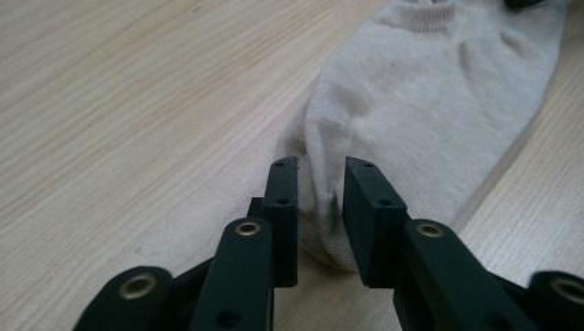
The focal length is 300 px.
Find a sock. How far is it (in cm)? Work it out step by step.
Location: (422, 106)
Edge pixels: (328, 60), (499, 166)
Apparent size = √((499 − 328)² + (166 − 60)²) = 201 px
Real size ≈ 9.0 cm
Distance from the camera = focal length × real size / apparent size = 300 × 9.0 / 201 = 13.4 cm
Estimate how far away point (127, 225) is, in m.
0.12
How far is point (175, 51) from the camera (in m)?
0.17
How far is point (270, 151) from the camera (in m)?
0.14
